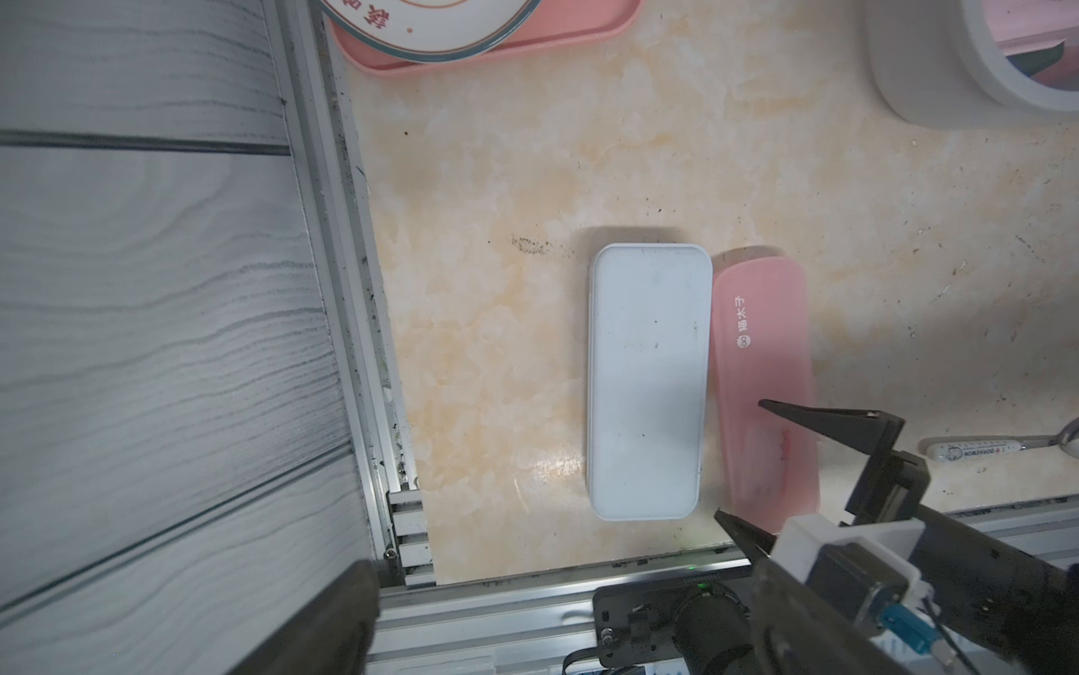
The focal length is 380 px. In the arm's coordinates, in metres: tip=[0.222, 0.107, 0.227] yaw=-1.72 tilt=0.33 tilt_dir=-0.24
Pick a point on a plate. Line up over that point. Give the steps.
Plate: pixel (429, 31)
Where the gripper would land: (542, 380)
Offset right in the image ~ -0.076 m
Offset up in the image ~ 0.234 m
Image right, in the arm's axes = (cos(yaw), sin(yaw)) = (cos(-1.72), sin(-1.72)) = (-0.149, -0.989)
Image up, in the arm's axes = (-sin(yaw), cos(yaw)) = (0.989, -0.149)
Move = offset right * image right + offset up * image up = -0.076 * (-0.149, -0.989) + 0.234 * (0.989, -0.149) = (0.243, 0.040) m
Goal = tip + move = (0.222, 0.107) + (0.243, 0.040) = (0.465, 0.147) m
Length of the move = sqrt(0.243**2 + 0.040**2) = 0.246 m
Lined up before the move (within 0.02 m)? 0.246 >= 0.02, so no
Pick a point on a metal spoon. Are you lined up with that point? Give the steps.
Metal spoon: pixel (953, 451)
Where the gripper would land: (542, 380)
Offset right in the image ~ 0.363 m
Offset up in the image ~ -0.064 m
Image right, in the arm's axes = (cos(yaw), sin(yaw)) = (cos(-1.72), sin(-1.72)) = (-0.149, -0.989)
Image up, in the arm's axes = (-sin(yaw), cos(yaw)) = (0.989, -0.149)
Move = offset right * image right + offset up * image up = 0.363 * (-0.149, -0.989) + (-0.064) * (0.989, -0.149) = (-0.117, -0.349) m
Goal = tip + move = (0.222, 0.107) + (-0.117, -0.349) = (0.105, -0.242) m
Length of the move = sqrt((-0.117)**2 + (-0.349)**2) = 0.368 m
Lined up (within 0.02 m)? 0.368 >= 0.02, so no
